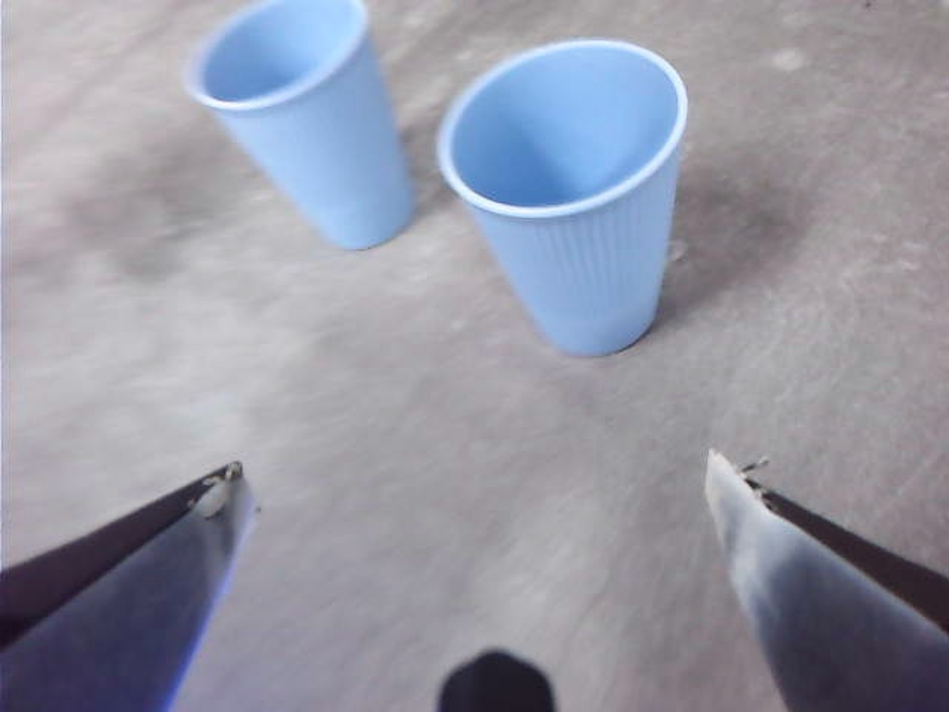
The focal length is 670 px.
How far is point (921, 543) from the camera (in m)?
0.23
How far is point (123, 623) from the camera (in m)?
0.08
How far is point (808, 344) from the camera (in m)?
0.27
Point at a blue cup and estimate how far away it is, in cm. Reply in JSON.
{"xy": [558, 147], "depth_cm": 27.5}
